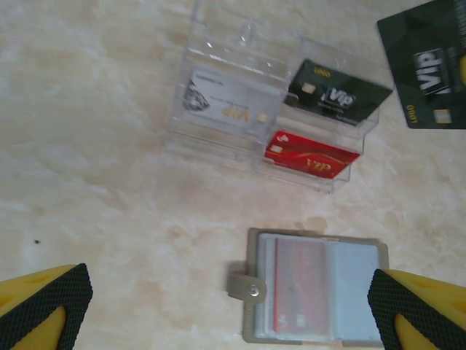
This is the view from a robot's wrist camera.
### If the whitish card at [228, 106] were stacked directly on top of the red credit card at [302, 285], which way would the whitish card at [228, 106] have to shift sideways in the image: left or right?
right

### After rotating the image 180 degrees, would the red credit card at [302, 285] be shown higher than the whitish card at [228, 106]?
yes

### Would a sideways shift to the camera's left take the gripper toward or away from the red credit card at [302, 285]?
away from

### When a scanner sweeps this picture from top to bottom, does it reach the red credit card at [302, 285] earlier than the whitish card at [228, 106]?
no

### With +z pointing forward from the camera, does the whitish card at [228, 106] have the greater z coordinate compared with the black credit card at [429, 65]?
yes

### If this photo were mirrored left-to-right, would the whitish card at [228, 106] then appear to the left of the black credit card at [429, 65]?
no

